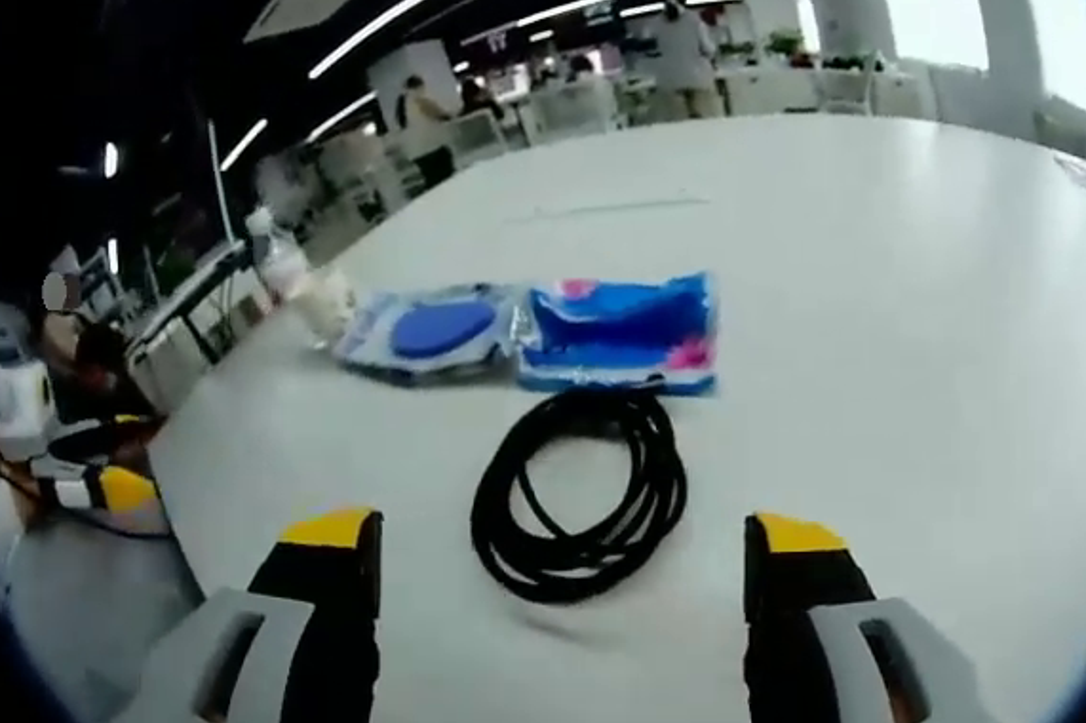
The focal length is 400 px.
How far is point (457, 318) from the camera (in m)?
0.341
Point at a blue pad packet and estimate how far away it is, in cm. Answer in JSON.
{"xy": [586, 332], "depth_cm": 26.6}
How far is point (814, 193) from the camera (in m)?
0.375
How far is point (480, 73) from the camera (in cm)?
311.5
